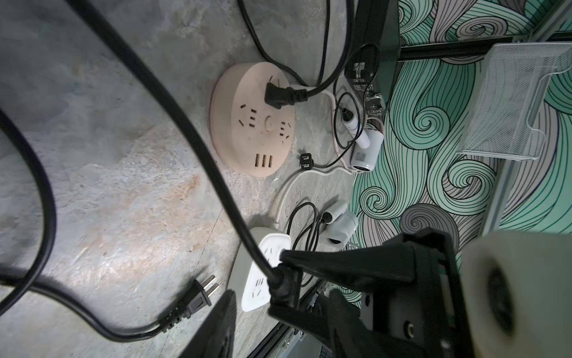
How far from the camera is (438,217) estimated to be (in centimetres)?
68.2

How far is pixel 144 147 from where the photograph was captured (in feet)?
0.48

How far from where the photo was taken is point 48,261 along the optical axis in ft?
0.38

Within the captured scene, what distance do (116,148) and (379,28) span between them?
0.49 metres

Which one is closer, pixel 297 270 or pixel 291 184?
pixel 297 270

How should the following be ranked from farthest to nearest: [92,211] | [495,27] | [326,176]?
[495,27]
[326,176]
[92,211]

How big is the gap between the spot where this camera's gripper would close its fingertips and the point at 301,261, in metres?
0.04

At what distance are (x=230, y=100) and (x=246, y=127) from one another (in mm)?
26

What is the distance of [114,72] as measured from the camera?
0.12 metres

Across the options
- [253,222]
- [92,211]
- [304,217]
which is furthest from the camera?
[304,217]

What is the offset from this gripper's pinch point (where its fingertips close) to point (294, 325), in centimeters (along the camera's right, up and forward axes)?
(0.7, -2.6, 2.0)

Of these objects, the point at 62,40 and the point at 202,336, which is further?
the point at 62,40

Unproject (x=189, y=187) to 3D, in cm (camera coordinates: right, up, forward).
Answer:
(-8.5, -0.4, 18.3)

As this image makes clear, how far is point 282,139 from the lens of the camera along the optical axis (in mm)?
240

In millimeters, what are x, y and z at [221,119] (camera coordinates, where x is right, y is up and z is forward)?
(-54, 52, 176)

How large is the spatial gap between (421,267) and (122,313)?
215 mm

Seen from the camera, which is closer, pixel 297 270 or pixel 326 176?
pixel 297 270

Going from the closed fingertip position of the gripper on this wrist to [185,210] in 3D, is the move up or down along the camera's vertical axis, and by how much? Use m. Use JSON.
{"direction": "up", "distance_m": 0.027}

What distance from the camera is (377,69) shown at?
0.42 metres

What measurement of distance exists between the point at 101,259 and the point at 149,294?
0.180 ft

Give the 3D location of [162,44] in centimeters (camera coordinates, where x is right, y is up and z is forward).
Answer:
(-8.5, 9.2, 14.2)

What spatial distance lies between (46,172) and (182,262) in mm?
119

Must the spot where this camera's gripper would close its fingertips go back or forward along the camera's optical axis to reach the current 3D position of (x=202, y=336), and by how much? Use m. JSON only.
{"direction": "back", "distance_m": 0.030}

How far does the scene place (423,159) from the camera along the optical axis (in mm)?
703

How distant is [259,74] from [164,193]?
12.9cm

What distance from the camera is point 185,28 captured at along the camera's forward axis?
15.2cm

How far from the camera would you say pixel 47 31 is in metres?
0.10
